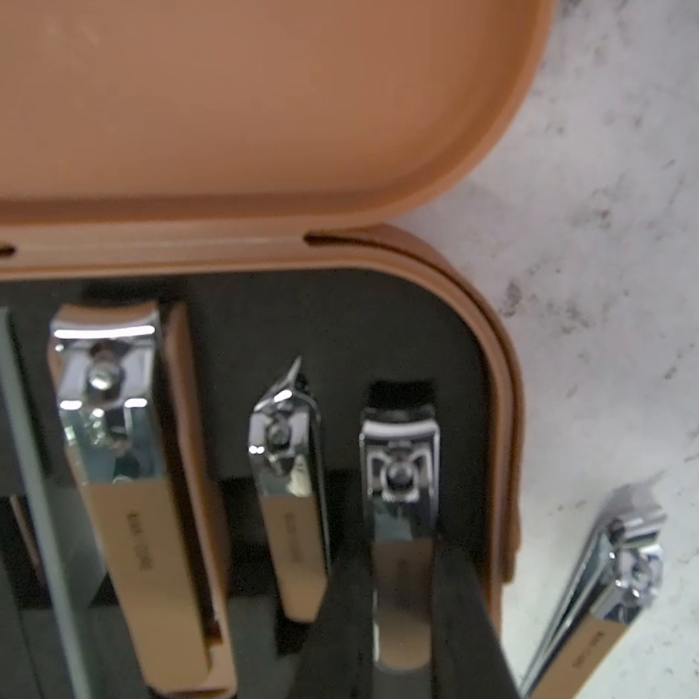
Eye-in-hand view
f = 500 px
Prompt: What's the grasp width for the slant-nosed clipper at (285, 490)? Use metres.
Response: 0.012m

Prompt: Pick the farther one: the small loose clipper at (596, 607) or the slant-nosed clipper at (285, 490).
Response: the small loose clipper

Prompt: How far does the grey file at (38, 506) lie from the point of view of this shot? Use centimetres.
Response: 8.8cm

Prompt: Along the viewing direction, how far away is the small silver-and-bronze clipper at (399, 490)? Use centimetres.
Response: 8.4cm

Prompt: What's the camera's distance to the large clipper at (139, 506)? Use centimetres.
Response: 8.2cm

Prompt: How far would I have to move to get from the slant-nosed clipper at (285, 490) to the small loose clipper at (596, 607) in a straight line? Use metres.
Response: 0.075m

